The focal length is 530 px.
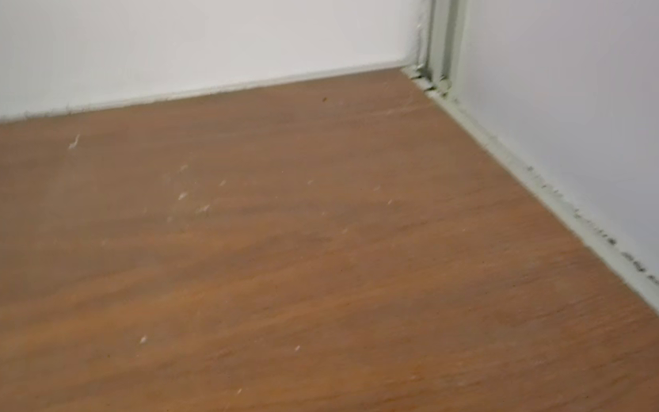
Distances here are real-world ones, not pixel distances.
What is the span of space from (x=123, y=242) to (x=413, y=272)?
18.1 cm

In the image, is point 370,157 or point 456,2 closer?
point 370,157

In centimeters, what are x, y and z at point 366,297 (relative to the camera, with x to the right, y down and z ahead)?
(1.8, 4.7, 30.0)

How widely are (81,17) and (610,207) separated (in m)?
0.444

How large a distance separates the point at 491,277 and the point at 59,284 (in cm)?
25.0

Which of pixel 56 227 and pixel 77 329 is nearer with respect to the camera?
pixel 77 329

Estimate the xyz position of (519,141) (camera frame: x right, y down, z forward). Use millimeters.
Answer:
(154, -50, 470)

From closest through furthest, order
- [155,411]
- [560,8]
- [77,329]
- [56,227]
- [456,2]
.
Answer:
[155,411], [77,329], [56,227], [560,8], [456,2]

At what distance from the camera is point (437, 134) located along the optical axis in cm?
46.0

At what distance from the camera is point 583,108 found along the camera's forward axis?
0.401m

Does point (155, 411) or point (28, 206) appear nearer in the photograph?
point (155, 411)

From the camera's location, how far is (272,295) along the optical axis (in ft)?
0.977

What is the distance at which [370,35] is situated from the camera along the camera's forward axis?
0.549 m

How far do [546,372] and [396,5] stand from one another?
382mm

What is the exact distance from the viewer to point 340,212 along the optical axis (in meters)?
0.364

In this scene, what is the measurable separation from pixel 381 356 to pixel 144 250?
15.7cm

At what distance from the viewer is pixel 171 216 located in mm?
352

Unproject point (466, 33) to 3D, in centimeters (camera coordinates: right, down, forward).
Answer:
(12.2, -14.8, 51.2)

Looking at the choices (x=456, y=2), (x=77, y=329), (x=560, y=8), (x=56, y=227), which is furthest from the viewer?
(x=456, y=2)

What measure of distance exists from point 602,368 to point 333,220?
0.166 meters

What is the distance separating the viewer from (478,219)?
1.193 ft

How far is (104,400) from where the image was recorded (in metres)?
0.237

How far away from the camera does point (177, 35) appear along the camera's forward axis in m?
0.486
